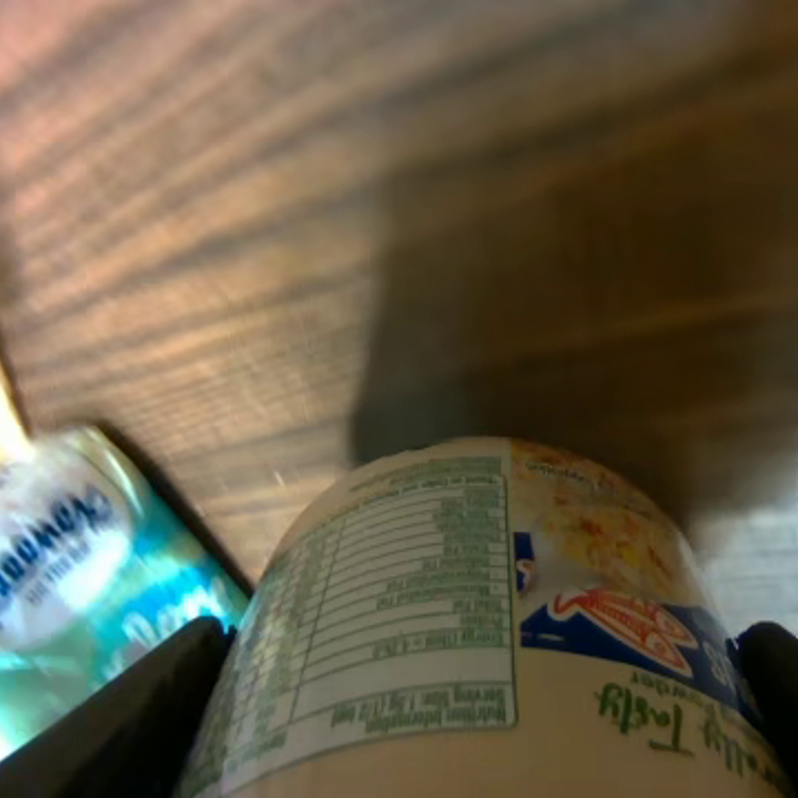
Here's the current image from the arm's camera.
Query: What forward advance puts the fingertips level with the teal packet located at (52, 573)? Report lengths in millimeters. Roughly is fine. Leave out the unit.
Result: 30
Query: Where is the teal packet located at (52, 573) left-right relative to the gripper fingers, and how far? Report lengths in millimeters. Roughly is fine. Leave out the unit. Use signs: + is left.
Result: 81
